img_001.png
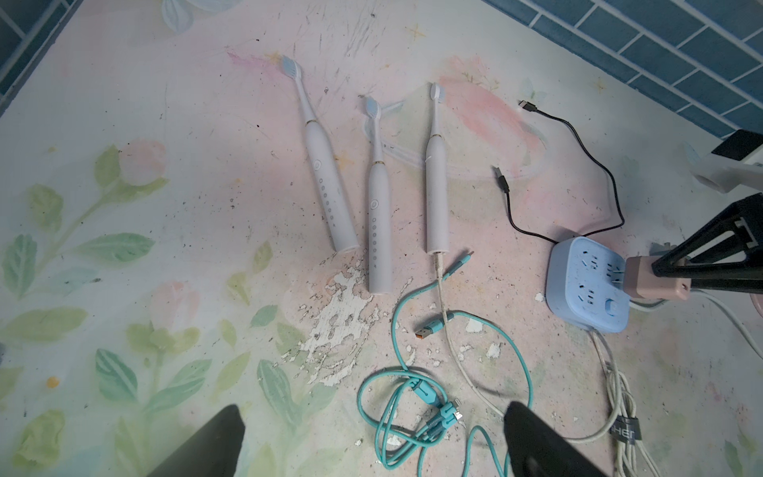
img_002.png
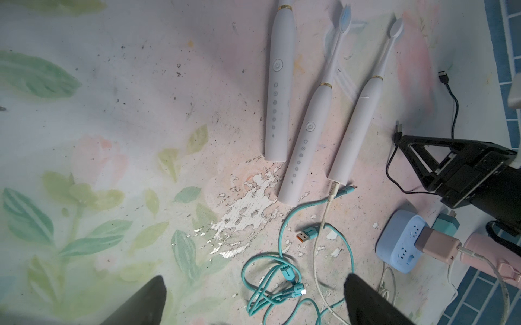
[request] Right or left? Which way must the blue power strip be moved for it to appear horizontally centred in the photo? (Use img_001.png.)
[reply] Left
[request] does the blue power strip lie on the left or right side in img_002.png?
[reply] Right
